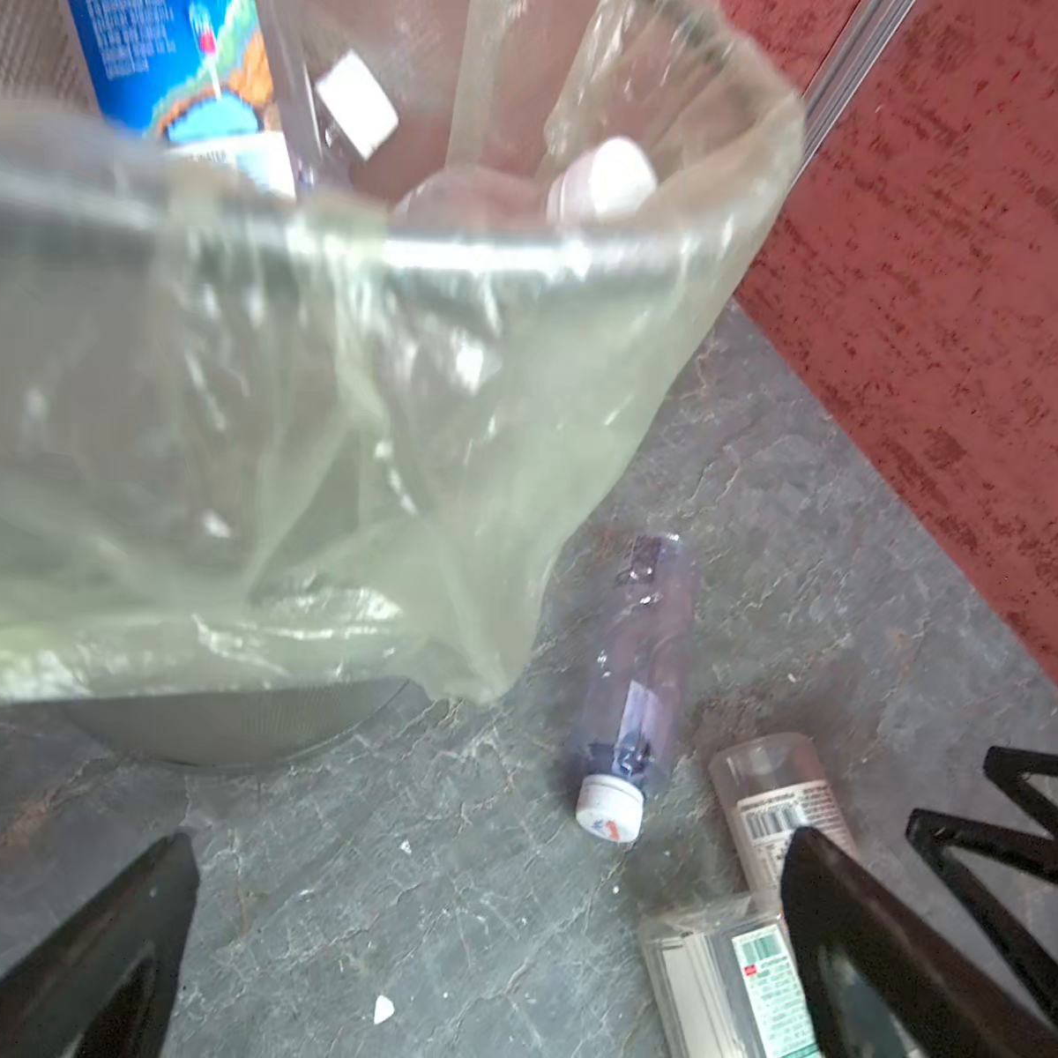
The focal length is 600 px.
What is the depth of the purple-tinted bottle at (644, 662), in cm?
34.5
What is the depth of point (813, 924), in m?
0.086
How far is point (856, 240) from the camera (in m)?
0.647
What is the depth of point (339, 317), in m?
0.063
